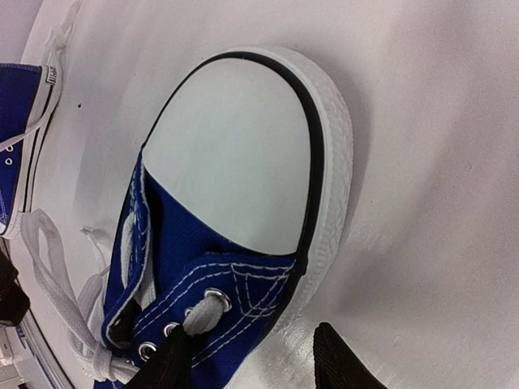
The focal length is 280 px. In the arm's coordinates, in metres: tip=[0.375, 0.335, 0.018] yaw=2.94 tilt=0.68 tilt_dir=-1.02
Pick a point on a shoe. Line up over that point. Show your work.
Shoe: pixel (229, 230)
Where the gripper would land: (259, 334)
Gap right in the picture ≈ 0.005 m (as if seen from straight overhead; perspective puts the point's pixel left of the landing spot)
Gap up in the picture ≈ 0.042 m
Picture right, in the arm's axes = (cos(yaw), sin(yaw)) = (cos(2.94), sin(2.94)) = (-0.980, 0.200)
Picture up, in the arm's axes = (-sin(yaw), cos(yaw)) = (-0.200, -0.980)
Move = gap right · picture right + gap up · picture up = 0.005 · (-0.980, 0.200) + 0.042 · (-0.200, -0.980) = (-0.013, -0.040) m
Goal = tip + move = (0.375, 0.335) + (-0.013, -0.040) = (0.362, 0.295) m
Length of the move = √((-0.013)² + (-0.040)²) = 0.042 m
Lined up already (within 0.02 m)? 0.042 ≥ 0.02, so no
